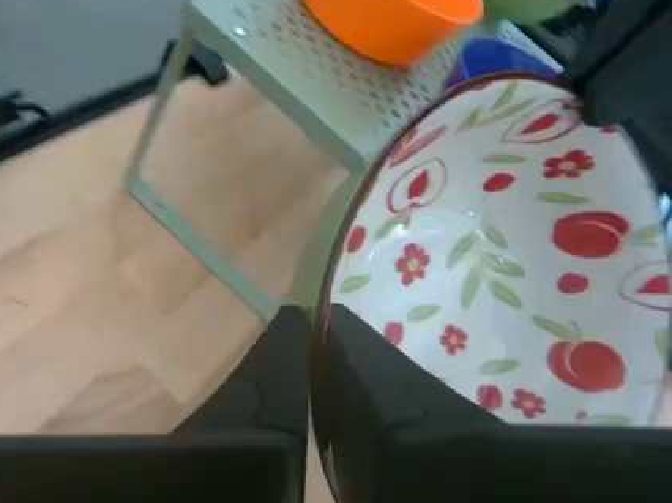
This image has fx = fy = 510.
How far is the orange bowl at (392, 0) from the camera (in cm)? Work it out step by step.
True size ≈ 9.8 cm
Edges: (309, 9), (481, 9)
Apparent size = 481 - 309 = 172 px
Depth = focal length · true size / apparent size = 510 · 9.8 / 172 = 29.1 cm
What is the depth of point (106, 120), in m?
0.403
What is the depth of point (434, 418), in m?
0.062
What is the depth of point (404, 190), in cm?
13.5
